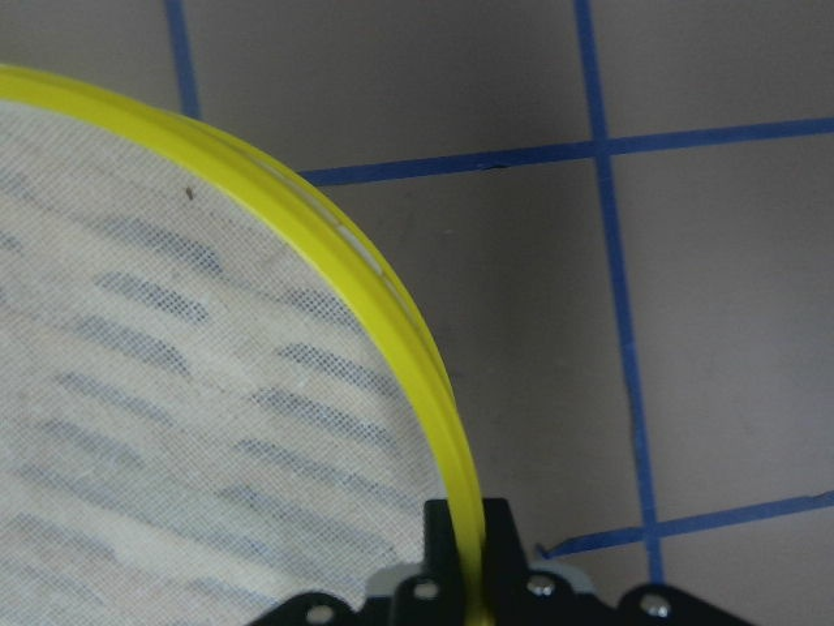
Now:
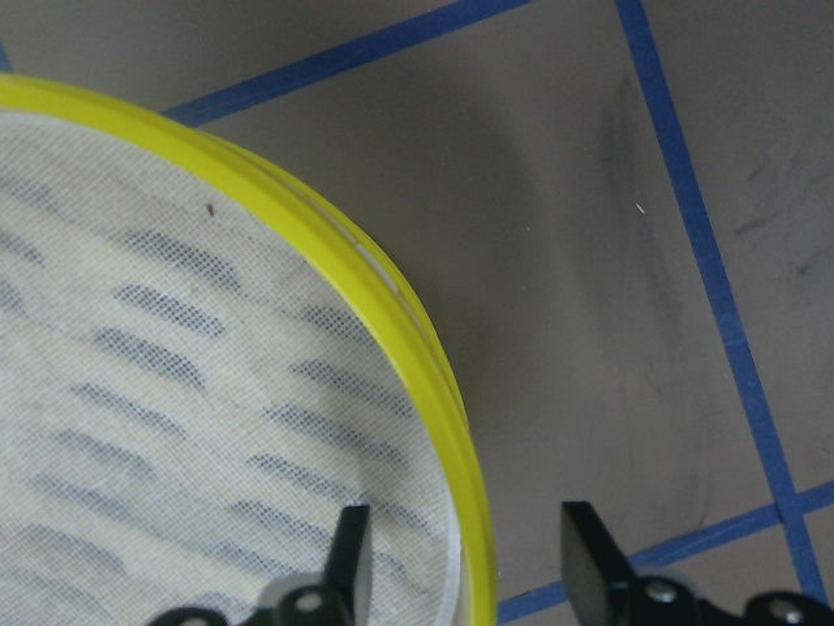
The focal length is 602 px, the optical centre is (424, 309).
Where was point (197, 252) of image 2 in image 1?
moved
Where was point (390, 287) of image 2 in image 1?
moved
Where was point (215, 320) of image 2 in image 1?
moved
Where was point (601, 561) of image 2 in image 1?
on the gripper
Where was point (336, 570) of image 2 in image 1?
on the gripper
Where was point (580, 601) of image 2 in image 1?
on the gripper
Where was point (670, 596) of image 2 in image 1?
on the gripper
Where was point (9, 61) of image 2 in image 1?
out of view
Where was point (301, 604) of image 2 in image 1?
on the gripper
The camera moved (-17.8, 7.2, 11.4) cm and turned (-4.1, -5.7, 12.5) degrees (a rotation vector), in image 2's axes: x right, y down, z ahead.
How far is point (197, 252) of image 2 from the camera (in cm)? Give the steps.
In image 1: it moved, so can't triangulate
Depth ≈ 15.4 cm
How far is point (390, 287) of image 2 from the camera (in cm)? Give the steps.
In image 1: it moved, so can't triangulate
Depth ≈ 13.0 cm
